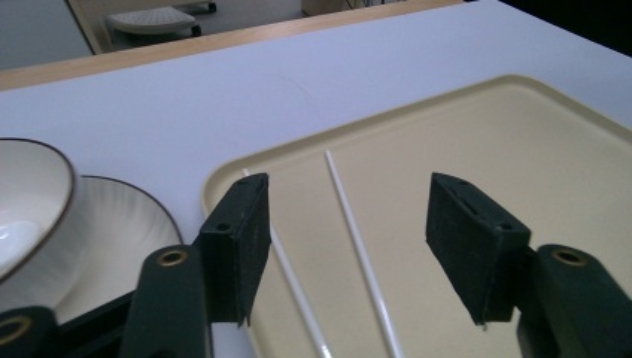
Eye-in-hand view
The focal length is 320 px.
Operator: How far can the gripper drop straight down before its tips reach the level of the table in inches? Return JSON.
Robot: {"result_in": 4.1}
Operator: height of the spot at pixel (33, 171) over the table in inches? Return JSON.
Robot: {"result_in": 2.2}
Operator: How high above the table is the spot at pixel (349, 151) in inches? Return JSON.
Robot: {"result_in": 0.0}
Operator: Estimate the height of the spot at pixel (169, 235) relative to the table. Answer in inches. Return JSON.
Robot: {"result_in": 0.9}
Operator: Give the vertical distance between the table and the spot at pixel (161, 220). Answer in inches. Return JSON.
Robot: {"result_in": 1.0}
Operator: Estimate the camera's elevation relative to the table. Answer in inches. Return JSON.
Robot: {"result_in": 7.6}
